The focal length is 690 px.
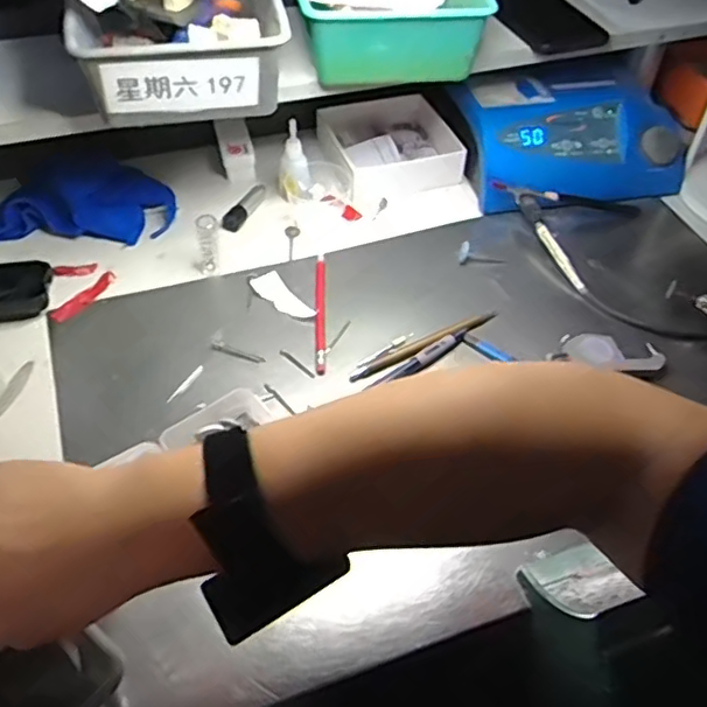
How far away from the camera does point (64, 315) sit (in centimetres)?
60.4

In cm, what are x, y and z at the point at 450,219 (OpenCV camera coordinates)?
(10.2, -14.0, 72.9)

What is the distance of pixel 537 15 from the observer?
74.4 centimetres

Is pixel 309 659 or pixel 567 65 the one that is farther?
pixel 567 65

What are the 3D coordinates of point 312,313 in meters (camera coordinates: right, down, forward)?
(-0.036, -0.035, 0.605)

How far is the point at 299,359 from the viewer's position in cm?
57.2

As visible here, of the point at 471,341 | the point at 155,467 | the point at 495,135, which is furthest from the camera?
the point at 495,135

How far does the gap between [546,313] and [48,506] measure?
0.454m

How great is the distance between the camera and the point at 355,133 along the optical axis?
775 millimetres

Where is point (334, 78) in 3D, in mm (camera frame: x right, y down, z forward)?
(-17, -237, 600)

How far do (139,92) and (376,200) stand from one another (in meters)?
0.276

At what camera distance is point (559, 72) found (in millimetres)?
757

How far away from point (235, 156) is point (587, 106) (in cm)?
37.2

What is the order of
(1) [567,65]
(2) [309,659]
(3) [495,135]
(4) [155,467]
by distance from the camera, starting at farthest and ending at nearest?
(1) [567,65] → (3) [495,135] → (2) [309,659] → (4) [155,467]

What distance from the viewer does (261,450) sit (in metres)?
0.309

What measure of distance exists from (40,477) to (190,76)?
1.098 feet

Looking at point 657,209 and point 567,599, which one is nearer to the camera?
point 567,599

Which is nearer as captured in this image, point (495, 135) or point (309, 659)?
point (309, 659)

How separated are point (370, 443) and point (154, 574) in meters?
0.106

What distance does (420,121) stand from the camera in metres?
0.804

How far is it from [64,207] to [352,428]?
47.3 cm

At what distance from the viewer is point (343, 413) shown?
1.045 ft

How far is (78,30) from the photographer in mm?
501
